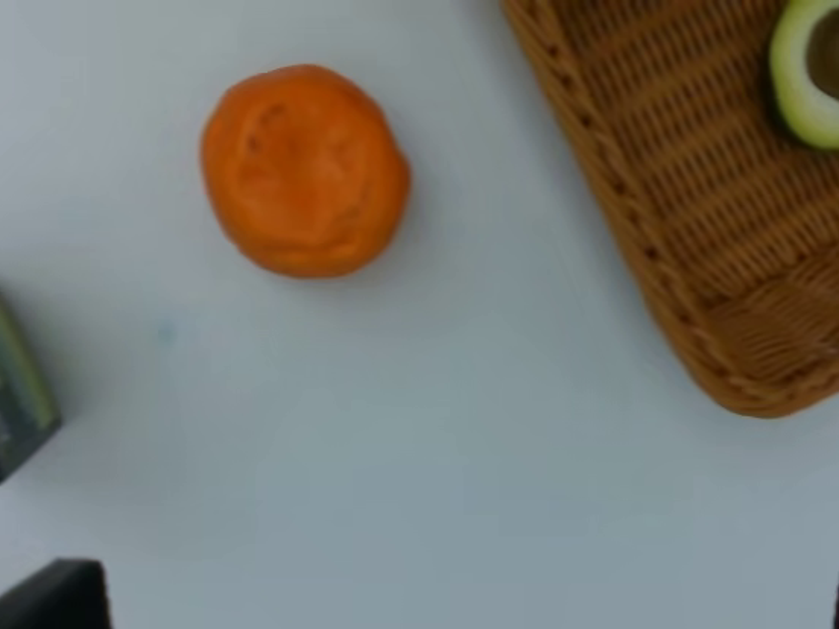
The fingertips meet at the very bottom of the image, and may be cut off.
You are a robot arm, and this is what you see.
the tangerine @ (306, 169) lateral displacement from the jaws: 0.051 meters left
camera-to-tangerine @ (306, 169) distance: 0.300 meters
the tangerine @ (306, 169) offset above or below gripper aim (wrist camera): 0.021 meters up
